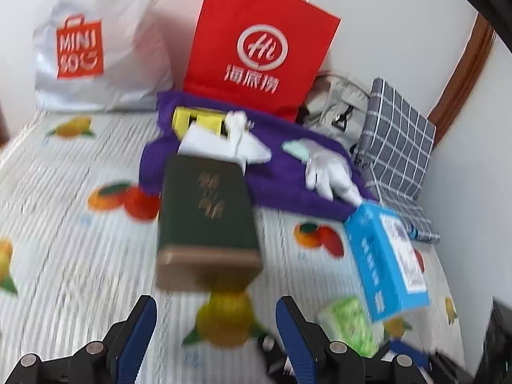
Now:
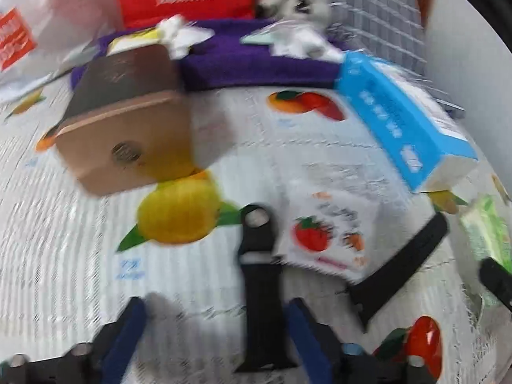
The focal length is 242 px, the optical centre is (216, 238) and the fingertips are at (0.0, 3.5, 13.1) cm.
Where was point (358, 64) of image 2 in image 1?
[369, 218]
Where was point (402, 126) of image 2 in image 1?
[381, 277]
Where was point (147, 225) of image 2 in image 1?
[204, 329]
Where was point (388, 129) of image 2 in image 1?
[372, 276]
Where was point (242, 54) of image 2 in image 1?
[290, 187]
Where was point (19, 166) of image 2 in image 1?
[70, 215]
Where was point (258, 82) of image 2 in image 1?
[291, 210]
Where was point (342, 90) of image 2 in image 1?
[349, 228]
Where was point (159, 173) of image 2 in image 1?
[217, 290]
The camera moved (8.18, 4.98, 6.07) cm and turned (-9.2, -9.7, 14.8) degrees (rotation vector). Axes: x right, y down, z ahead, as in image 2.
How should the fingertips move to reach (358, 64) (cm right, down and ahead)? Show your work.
Same point in image 1: (369, 218)
Lens distortion: too large to triangulate
Depth by eye: about 16.0 cm
Right of the camera: about 14.2 cm
Down from the camera: about -17.3 cm
Offset = (right, down, depth) - fingertips = (14.2, -17.3, 16.0) - (0.0, 3.5, 13.1) = (14.2, -20.8, 2.9) cm
Between the fingers? no
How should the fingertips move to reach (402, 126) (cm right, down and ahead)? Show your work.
Same point in image 1: (381, 277)
Lens distortion: too large to triangulate
Depth by eye: about 14.1 cm
Right of the camera: about 15.7 cm
Down from the camera: about -9.5 cm
Offset = (right, down, depth) - fingertips = (15.7, -9.5, 14.1) - (0.0, 3.5, 13.1) = (15.7, -13.0, 1.0) cm
Between the fingers? no
